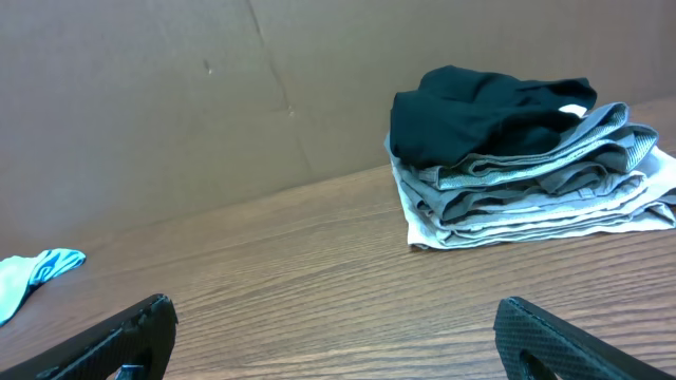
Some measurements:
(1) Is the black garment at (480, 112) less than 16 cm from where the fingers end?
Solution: nope
